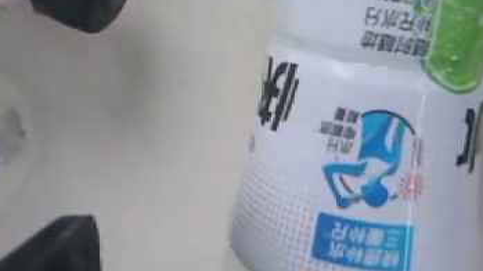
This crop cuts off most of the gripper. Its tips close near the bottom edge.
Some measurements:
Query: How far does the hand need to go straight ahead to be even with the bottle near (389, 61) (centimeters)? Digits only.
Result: 4.8
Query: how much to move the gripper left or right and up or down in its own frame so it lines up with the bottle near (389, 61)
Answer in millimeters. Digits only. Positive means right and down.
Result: [+20, -22]
